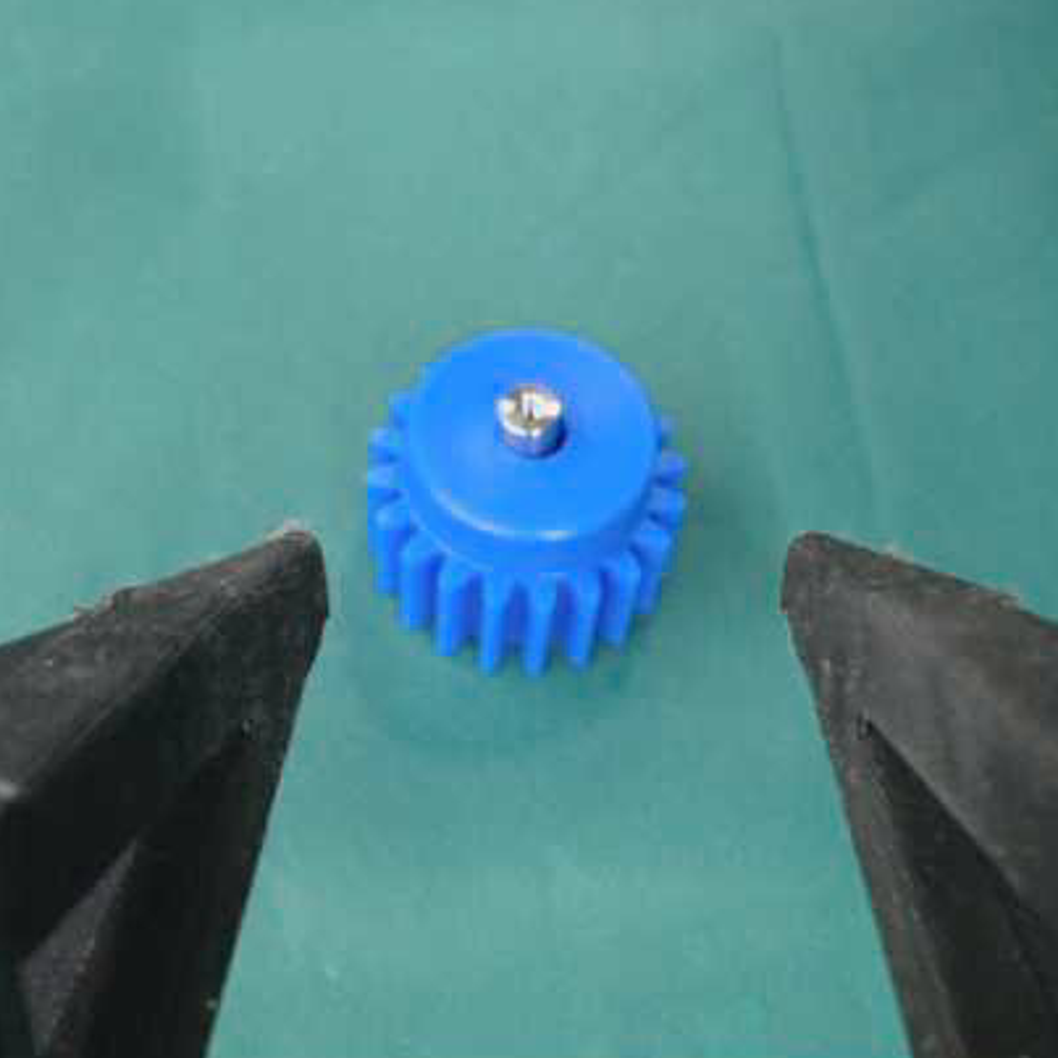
**Question:** Estimate the gear at 529,473's real width, not how big it looks in the image.
**Answer:** about 63 mm

**Question:** Guess how far the gear at 529,473 is from the lens.
**Answer:** about 326 mm

